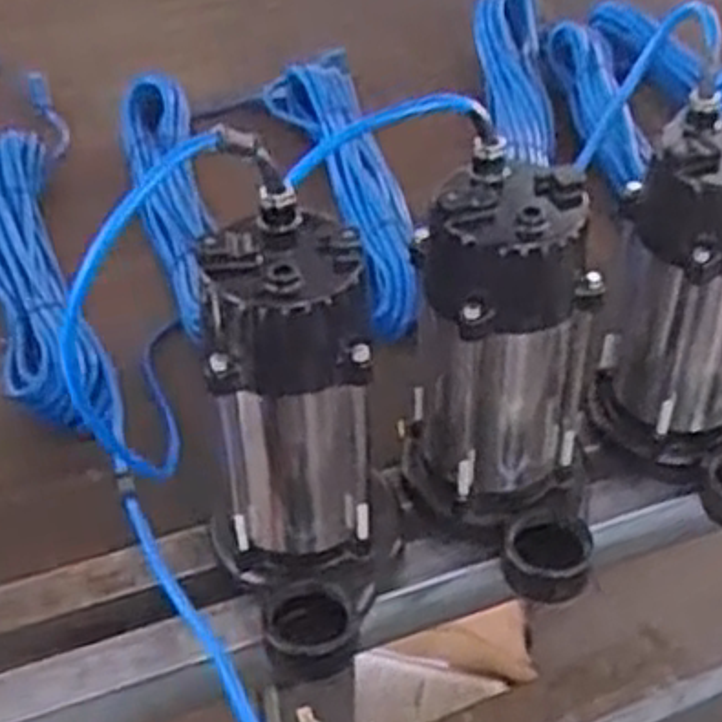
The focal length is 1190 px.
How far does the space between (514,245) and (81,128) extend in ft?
2.097

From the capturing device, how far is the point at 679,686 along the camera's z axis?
70.7cm

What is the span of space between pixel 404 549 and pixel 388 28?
0.842 meters

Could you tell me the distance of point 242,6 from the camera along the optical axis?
1368 mm

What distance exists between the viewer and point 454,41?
1456mm

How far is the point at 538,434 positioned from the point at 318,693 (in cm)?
21.8

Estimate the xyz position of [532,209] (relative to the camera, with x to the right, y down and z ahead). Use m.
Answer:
(0.092, -0.081, 0.642)

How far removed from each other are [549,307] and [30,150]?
596 mm

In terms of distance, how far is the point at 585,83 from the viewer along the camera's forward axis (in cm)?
111.4

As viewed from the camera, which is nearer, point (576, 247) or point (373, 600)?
point (576, 247)

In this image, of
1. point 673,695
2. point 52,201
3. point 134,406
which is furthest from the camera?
point 52,201

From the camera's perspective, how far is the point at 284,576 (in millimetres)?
726

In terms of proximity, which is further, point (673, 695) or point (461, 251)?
point (673, 695)

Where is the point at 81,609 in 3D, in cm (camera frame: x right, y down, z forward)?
(-17.6, 15.7, 75.3)

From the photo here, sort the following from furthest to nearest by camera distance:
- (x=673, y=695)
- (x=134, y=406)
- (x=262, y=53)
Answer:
1. (x=262, y=53)
2. (x=134, y=406)
3. (x=673, y=695)

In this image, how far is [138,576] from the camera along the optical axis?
76.0 centimetres

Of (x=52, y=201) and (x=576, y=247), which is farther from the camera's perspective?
(x=52, y=201)

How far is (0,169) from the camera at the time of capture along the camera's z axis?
40.54 inches

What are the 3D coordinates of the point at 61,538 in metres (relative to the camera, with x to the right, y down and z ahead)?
(-0.197, 0.117, 0.790)

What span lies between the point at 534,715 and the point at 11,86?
2.573ft

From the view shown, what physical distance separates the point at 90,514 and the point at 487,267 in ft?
1.099

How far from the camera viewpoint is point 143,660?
722mm

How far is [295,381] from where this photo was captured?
632 mm
